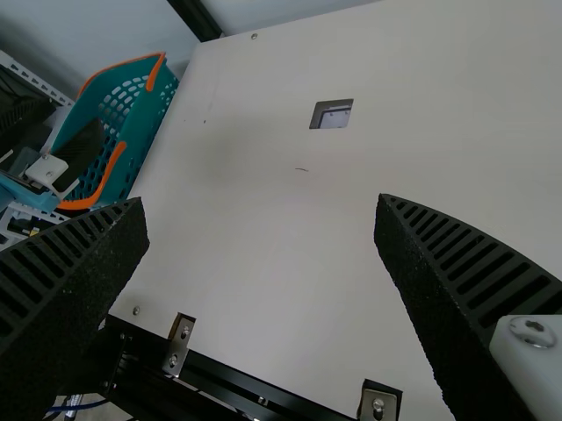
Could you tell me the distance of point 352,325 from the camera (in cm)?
38.8

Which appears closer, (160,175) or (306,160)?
(306,160)

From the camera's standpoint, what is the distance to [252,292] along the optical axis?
1.524ft

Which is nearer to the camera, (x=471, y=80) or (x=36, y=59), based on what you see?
(x=471, y=80)

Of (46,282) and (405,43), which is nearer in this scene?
(46,282)

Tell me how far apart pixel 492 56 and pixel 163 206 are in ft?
1.806

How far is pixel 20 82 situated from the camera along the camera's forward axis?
1.099 m

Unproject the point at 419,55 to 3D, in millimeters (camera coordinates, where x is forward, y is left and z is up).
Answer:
(489, -197, 221)

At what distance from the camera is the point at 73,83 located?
1253 mm

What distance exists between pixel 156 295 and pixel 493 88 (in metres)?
0.554

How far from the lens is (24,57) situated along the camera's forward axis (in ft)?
3.841

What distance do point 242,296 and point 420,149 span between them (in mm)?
302

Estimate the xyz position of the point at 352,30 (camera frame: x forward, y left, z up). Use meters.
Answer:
(0.573, -0.119, 0.301)

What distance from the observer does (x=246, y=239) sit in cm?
50.4

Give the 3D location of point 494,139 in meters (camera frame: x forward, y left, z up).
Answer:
(0.395, -0.247, 0.082)

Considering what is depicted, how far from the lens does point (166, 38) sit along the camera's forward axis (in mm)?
883

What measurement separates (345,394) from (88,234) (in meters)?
0.352

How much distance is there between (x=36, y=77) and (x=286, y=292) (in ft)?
3.712

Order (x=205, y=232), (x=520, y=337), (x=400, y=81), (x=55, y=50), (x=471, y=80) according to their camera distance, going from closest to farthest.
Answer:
(x=520, y=337) < (x=471, y=80) < (x=400, y=81) < (x=205, y=232) < (x=55, y=50)

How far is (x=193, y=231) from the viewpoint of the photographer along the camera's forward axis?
561 mm

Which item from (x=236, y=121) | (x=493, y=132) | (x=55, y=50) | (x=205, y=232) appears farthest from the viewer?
(x=55, y=50)

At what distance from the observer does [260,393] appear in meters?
0.410

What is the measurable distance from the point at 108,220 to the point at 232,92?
605 millimetres
